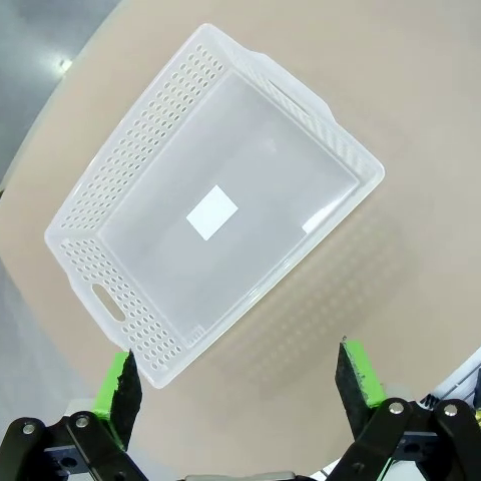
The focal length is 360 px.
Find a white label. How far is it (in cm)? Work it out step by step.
Location: (214, 209)
Edge pixels: (196, 228), (227, 196)
Size in the image = √((227 - 196)² + (228 - 196)²) = 45 px
Real size ≈ 4.8 cm
Depth = focal length · real size / size in the image = 360 · 4.8 / 45 = 38.4 cm
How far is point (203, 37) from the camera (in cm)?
29.6
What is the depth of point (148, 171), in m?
0.40
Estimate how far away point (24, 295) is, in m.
0.50
